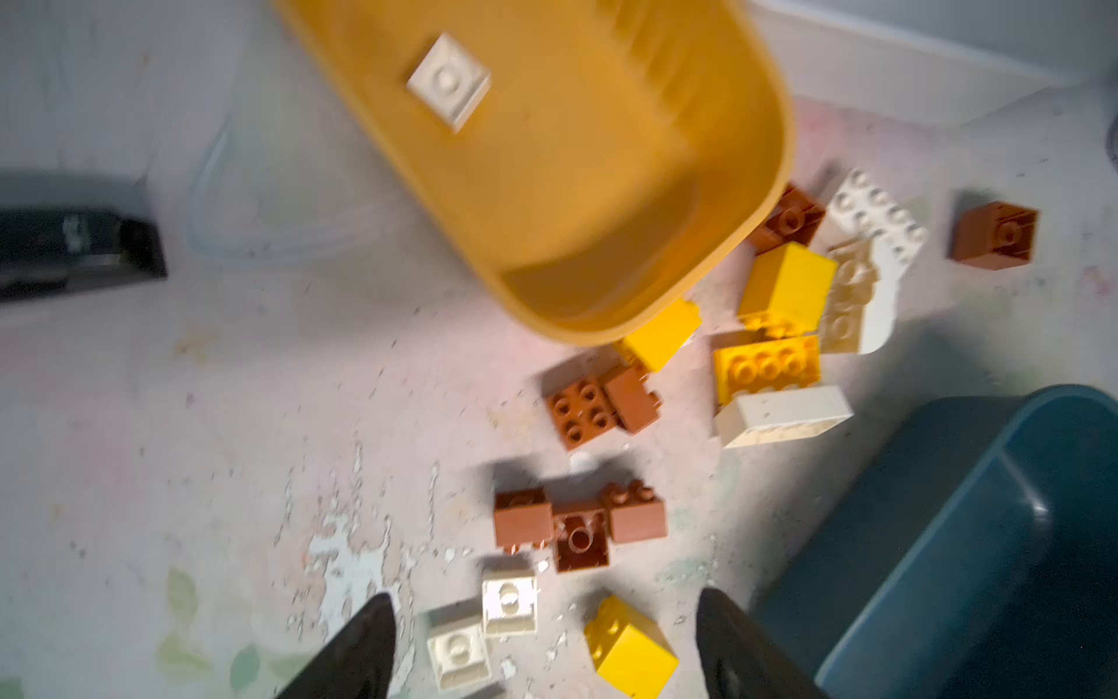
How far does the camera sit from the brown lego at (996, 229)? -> 25.1 cm.
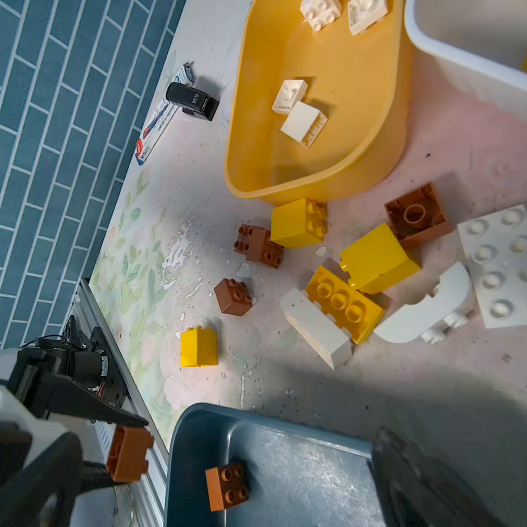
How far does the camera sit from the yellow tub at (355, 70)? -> 28.9 cm.
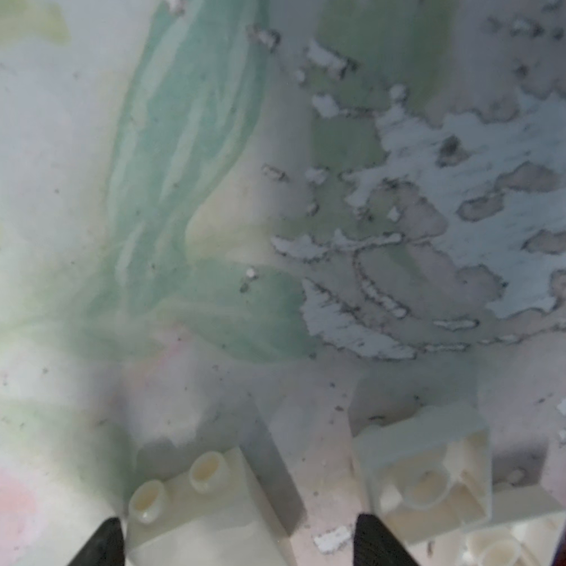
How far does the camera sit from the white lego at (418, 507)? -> 9.9 cm.
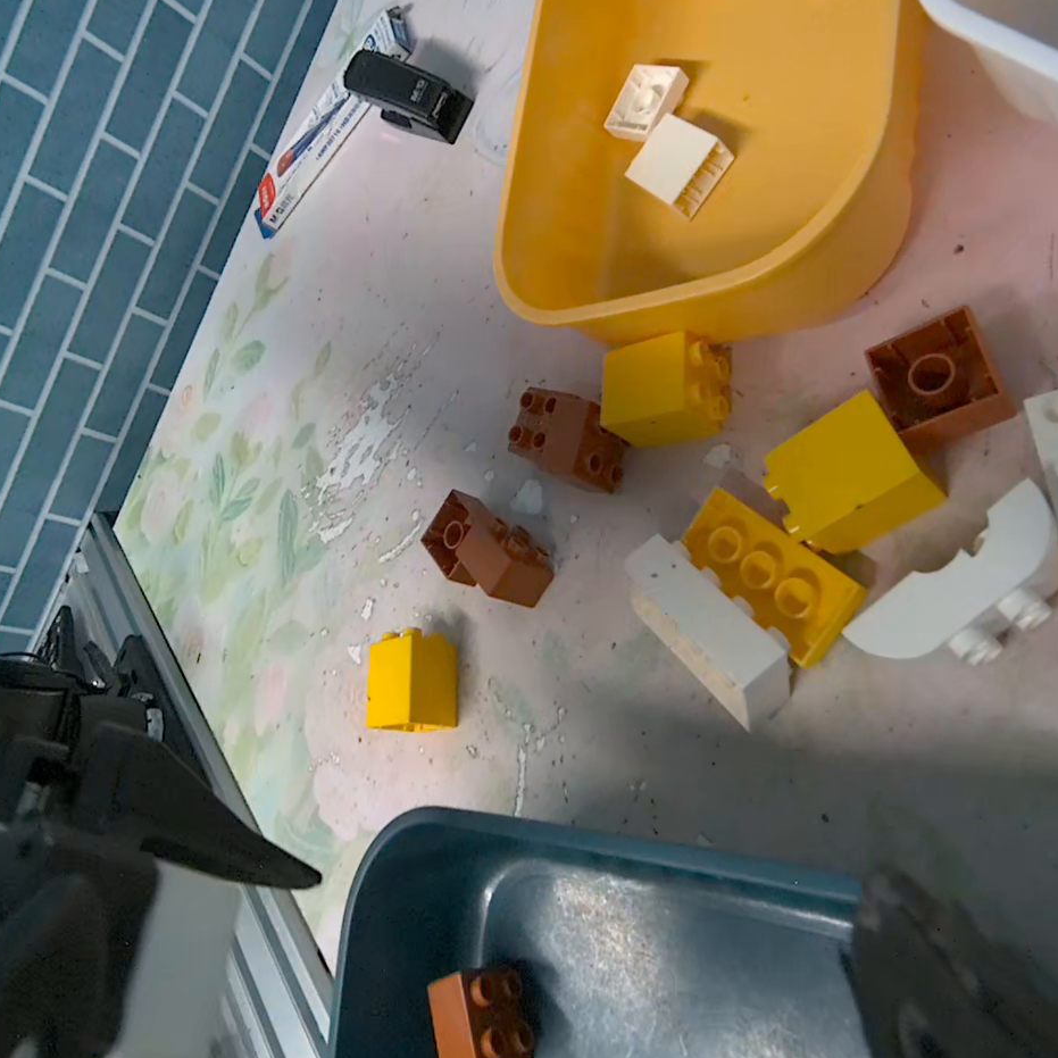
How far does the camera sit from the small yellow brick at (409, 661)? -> 36.6 cm.
